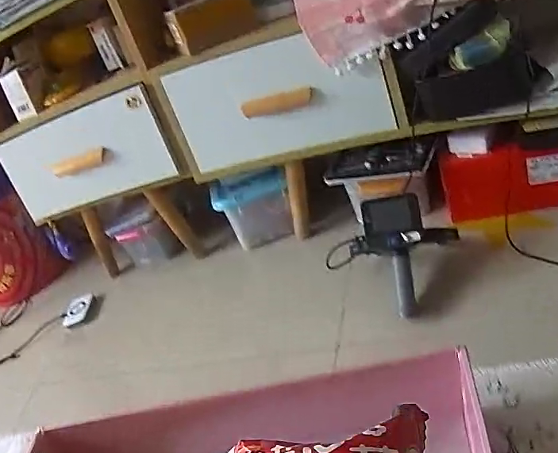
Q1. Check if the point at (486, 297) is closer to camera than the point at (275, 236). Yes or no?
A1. yes

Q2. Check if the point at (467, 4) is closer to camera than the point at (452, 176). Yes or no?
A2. yes

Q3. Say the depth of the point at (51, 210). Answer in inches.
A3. 45.8

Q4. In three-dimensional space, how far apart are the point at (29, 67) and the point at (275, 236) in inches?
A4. 24.2

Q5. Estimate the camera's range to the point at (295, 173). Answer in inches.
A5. 42.6

